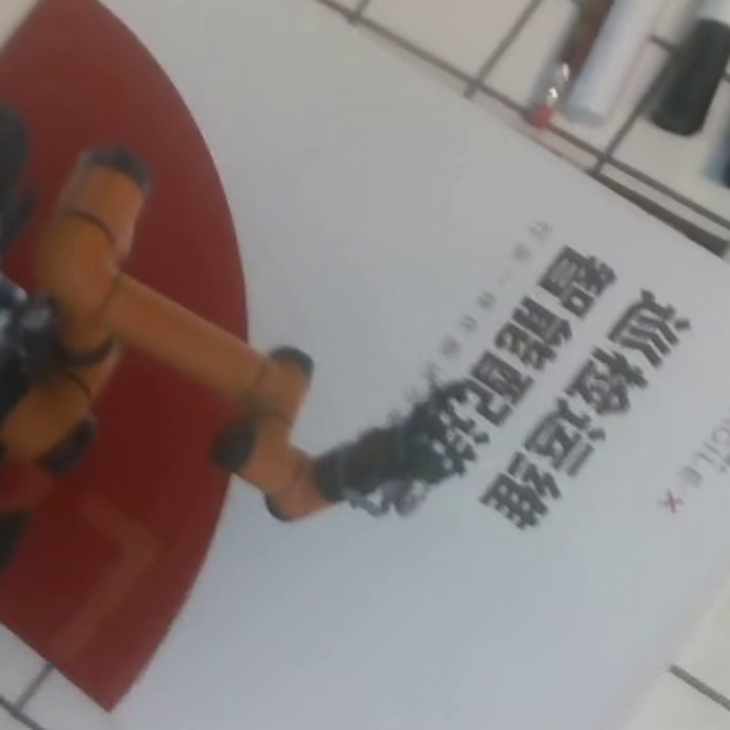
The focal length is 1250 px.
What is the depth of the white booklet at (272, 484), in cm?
37.7
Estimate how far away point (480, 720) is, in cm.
35.3
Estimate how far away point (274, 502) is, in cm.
37.1
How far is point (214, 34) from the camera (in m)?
0.408
